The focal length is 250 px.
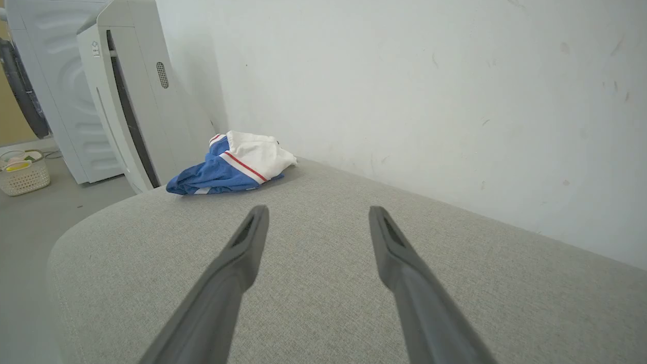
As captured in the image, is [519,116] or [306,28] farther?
[306,28]

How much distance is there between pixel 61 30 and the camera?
1.10 meters

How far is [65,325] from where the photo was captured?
0.803ft

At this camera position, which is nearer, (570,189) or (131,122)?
(570,189)

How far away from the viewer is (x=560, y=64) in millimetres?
385

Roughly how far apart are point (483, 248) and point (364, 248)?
0.14 metres

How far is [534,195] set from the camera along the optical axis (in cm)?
45.5

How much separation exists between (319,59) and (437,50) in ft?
0.99

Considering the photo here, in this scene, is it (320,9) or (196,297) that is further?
(320,9)

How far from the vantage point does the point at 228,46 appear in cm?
92.5

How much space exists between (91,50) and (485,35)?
111.8 cm

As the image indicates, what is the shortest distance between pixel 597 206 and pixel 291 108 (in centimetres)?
74.7

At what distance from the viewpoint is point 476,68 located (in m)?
0.46

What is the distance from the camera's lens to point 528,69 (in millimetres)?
415

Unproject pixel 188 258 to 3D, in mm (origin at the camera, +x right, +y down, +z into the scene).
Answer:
(-165, 94, 300)

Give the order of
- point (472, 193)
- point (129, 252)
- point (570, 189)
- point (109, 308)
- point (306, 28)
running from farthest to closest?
point (306, 28) > point (472, 193) > point (570, 189) > point (129, 252) > point (109, 308)

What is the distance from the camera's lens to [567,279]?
0.25 metres

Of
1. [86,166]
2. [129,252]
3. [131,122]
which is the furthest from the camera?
[86,166]

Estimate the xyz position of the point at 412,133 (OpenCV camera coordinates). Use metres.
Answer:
(0.201, -0.108, 0.579)

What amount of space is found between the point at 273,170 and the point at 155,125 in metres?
0.71

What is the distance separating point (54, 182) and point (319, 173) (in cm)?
185.0

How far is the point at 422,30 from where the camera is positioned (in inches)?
19.80

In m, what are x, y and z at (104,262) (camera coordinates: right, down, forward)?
(-0.289, 0.105, 0.315)
